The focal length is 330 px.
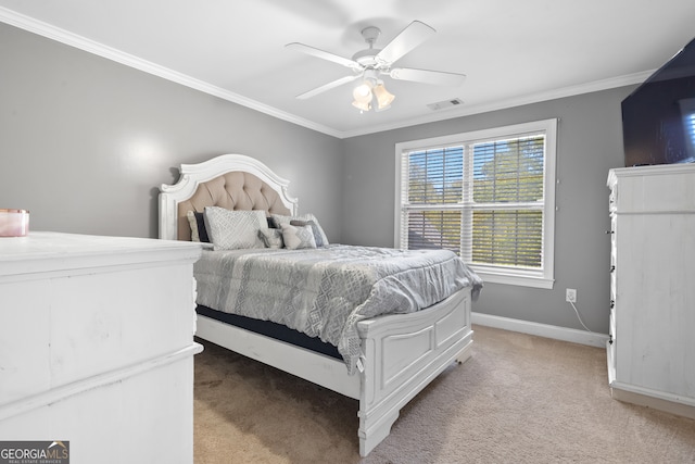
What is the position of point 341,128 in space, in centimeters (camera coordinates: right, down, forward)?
(-8, -136, 434)

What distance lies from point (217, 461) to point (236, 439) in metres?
0.15

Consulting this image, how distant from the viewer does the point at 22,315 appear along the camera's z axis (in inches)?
20.5

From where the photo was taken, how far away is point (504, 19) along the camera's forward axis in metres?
1.99

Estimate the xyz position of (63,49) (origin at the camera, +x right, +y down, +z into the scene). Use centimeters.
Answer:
(-190, -122, 220)

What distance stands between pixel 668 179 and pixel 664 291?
24.7 inches

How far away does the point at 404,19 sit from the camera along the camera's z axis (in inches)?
78.4

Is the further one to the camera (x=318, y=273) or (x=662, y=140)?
(x=662, y=140)

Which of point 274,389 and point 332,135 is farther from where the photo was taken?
point 332,135

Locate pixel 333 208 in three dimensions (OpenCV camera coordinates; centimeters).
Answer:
(-18, -32, 446)

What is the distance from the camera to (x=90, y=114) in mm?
2316

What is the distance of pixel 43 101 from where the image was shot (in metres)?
2.12

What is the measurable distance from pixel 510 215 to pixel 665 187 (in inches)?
59.2

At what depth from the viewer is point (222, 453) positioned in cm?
148

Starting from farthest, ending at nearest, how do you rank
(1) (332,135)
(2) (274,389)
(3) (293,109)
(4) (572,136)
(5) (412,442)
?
1. (1) (332,135)
2. (3) (293,109)
3. (4) (572,136)
4. (2) (274,389)
5. (5) (412,442)

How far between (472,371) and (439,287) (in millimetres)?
767

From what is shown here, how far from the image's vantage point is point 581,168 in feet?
9.70

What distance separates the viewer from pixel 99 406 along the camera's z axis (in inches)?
24.2

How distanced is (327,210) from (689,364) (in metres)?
3.48

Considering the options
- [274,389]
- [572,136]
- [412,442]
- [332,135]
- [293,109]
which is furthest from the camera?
[332,135]

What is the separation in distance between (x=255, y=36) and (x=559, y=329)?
350 cm

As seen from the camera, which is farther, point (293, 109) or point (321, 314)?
point (293, 109)

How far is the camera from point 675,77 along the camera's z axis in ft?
6.63
